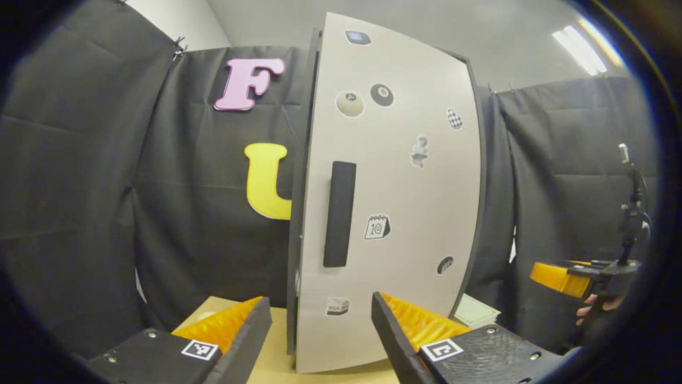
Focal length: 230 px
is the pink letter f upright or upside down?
upright
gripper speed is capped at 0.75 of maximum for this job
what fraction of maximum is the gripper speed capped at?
0.75 of maximum
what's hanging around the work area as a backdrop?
dark black fabric curtains hang around the work area.
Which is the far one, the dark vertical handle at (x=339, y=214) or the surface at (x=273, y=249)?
The surface at (x=273, y=249).
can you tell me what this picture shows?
a wide-angle view of a gripper with orange-lined jaws in front of a pale door or panel with a dark handle and stickers, with colourful letters on black curtains behind it.
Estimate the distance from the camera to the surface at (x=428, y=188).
Approximately 17.0 inches.
